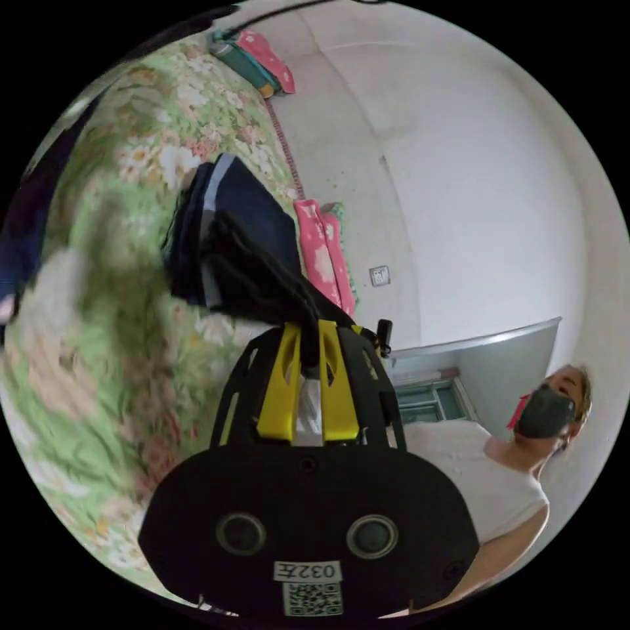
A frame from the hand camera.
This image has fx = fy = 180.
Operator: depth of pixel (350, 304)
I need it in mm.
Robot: The depth is 913 mm.
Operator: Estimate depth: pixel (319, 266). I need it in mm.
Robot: Its depth is about 731 mm.
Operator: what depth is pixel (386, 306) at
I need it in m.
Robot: The depth is 0.937 m.
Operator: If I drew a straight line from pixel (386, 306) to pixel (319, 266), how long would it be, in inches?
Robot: Just about 17.1 in.
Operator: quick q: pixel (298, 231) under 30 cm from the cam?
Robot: no
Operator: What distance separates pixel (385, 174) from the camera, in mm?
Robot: 674 mm or so.
